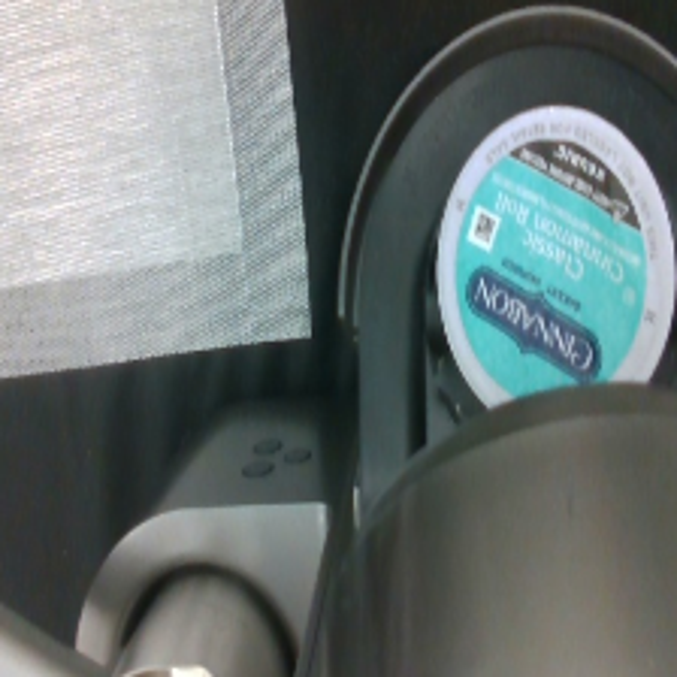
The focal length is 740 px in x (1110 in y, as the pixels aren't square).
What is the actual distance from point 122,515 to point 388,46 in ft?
0.914

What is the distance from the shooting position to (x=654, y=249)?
167 mm

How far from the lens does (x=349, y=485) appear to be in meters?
0.365

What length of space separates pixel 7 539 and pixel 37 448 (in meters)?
0.055

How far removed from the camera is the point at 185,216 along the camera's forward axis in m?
0.477

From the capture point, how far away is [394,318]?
191mm

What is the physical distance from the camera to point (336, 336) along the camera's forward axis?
1.559ft

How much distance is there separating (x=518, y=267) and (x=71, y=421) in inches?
16.32

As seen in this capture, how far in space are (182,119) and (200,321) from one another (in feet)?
0.286

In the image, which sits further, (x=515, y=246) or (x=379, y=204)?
(x=379, y=204)

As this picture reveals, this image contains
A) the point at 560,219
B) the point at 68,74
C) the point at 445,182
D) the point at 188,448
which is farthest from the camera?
the point at 68,74

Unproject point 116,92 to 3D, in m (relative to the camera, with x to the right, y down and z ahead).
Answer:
(-0.146, -0.103, 0.468)

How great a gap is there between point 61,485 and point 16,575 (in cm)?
6.2

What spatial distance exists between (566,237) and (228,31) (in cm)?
32.9

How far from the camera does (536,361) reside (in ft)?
0.550

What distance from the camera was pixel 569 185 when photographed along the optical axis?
170 millimetres

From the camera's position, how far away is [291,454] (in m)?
0.400

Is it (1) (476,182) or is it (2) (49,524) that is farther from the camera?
(2) (49,524)

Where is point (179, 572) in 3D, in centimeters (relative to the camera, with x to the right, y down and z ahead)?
(-8.4, 7.7, 36.9)

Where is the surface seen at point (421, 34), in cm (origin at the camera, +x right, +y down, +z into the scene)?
(4.2, -12.0, 43.8)

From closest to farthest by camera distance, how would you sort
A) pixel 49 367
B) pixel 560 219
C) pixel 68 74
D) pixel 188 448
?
1. pixel 560 219
2. pixel 188 448
3. pixel 68 74
4. pixel 49 367

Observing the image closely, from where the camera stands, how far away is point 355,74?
447 millimetres

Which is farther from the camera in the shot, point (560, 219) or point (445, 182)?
point (445, 182)
